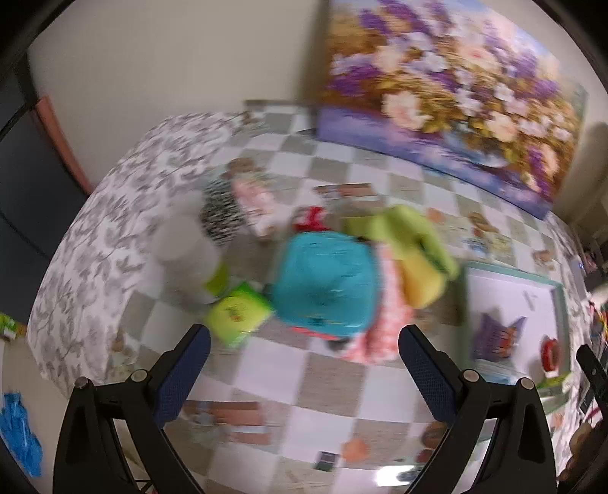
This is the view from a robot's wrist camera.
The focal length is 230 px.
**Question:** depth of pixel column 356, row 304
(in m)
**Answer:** Looking through the camera, pixel column 356, row 304 is about 0.171 metres away.

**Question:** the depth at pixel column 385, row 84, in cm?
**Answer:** Measured from the camera, pixel column 385, row 84 is 29.4 centimetres away.

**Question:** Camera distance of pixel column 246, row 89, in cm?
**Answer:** Pixel column 246, row 89 lies at roughly 43.4 centimetres from the camera.

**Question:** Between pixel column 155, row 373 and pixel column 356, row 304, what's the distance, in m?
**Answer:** Pixel column 155, row 373 and pixel column 356, row 304 sit about 0.141 metres from each other.

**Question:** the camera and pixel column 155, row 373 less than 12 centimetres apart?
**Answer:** Yes.

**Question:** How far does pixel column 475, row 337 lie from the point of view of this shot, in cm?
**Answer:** The camera is separated from pixel column 475, row 337 by 21.9 centimetres.

